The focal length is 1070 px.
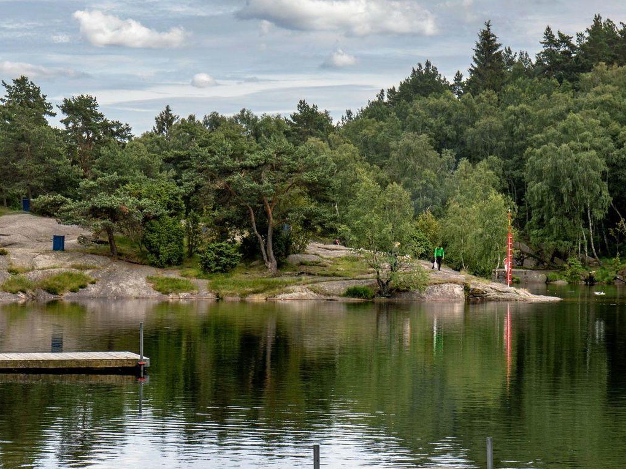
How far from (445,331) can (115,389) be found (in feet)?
83.2

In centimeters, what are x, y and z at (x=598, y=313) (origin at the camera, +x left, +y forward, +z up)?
(-1790, 6907, -498)

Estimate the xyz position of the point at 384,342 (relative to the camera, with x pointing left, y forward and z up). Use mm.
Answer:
(-3246, 49793, -4974)

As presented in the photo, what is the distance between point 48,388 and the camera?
34.0 meters

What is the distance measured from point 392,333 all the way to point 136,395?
23399 millimetres

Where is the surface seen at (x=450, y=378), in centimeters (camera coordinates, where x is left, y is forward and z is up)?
(-479, 3813, -505)

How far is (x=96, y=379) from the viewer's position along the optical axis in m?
36.3

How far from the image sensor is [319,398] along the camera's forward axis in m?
32.9

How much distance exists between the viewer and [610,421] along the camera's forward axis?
29700 mm

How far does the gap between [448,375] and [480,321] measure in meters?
24.0

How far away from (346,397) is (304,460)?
937cm

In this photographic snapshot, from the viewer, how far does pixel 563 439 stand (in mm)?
26990

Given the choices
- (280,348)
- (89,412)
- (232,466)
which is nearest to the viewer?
(232,466)

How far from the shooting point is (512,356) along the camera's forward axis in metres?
44.9

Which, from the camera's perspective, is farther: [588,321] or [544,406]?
[588,321]

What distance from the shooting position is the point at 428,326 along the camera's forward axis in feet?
194

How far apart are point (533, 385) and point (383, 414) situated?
28.6 ft

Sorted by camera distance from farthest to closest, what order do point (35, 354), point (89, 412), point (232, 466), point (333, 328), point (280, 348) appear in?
point (333, 328) → point (280, 348) → point (35, 354) → point (89, 412) → point (232, 466)

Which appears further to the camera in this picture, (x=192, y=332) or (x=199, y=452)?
(x=192, y=332)

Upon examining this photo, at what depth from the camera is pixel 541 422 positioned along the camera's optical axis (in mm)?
29465

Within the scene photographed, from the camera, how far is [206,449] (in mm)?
24762

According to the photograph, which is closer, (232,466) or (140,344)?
(232,466)

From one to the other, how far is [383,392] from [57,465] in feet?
45.8
